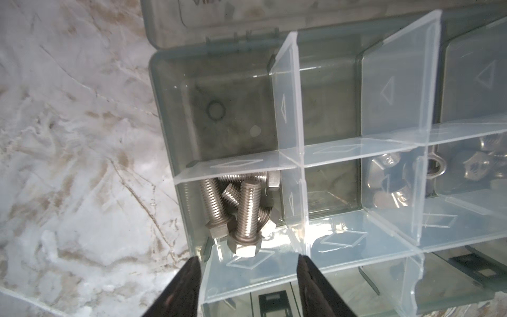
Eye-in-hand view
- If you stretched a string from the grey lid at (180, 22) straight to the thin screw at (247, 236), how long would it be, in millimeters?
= 160
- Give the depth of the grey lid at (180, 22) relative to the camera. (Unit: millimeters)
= 135
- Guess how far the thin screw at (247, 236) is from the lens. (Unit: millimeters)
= 138
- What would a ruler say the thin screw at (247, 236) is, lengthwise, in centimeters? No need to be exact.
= 5
